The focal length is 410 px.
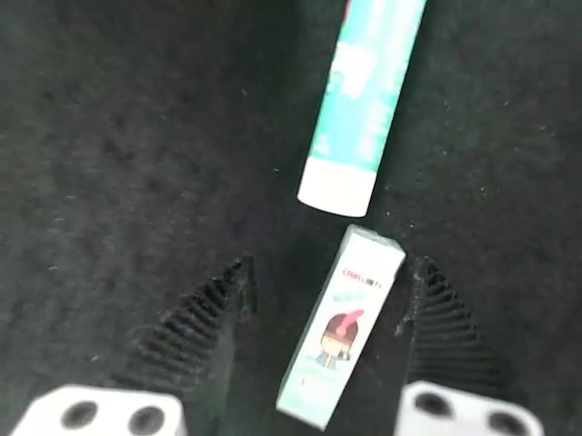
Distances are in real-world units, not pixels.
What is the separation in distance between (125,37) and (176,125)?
32mm

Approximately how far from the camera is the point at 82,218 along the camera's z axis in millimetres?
147

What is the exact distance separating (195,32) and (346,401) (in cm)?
13.5

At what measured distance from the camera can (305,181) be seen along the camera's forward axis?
0.122m

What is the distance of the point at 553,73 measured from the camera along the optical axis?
11.8cm

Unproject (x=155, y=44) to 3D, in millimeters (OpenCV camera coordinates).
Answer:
(-42, -54, 132)

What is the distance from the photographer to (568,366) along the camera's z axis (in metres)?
0.132

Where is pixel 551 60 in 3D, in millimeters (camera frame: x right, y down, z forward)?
(75, -43, 117)

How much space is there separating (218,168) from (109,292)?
0.062m

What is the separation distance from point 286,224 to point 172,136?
0.048 metres

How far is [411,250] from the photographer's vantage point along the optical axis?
0.133 metres

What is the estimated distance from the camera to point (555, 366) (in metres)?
0.133

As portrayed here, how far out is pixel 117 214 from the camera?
0.475 feet

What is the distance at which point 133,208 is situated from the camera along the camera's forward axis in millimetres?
143

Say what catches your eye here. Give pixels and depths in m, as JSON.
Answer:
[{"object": "small box", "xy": [338, 337], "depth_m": 0.126}]
